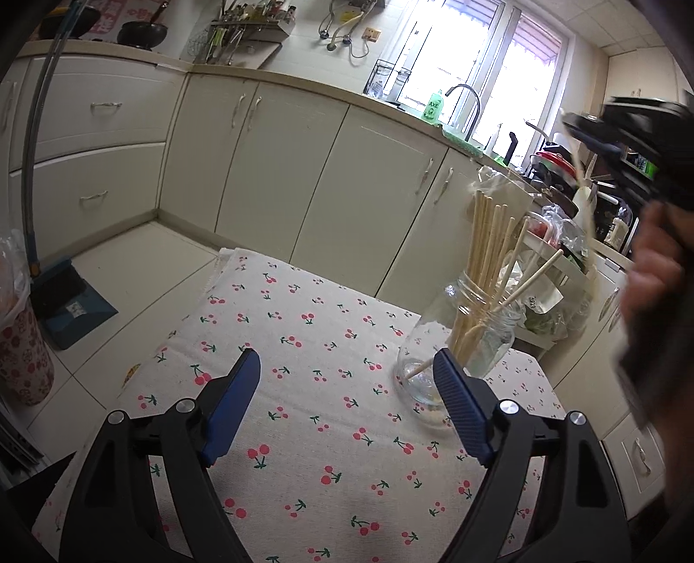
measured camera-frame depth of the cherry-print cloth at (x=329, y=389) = 20.0cm.
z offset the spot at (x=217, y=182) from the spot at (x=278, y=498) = 84.7cm.
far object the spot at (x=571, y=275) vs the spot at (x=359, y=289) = The spot at (x=359, y=289).
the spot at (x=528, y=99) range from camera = 108.2cm.
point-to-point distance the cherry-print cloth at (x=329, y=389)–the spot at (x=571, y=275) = 87.4cm.
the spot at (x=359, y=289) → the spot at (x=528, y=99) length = 161.4cm.
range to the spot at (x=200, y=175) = 94.7cm.
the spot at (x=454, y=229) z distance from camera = 89.6cm.
